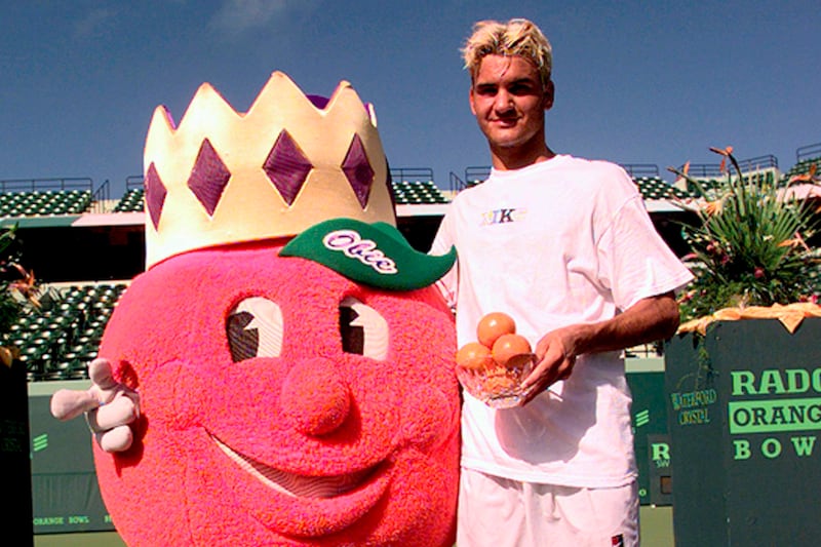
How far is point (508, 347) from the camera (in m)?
2.31
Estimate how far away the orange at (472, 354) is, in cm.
241.2
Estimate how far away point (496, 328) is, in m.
2.45
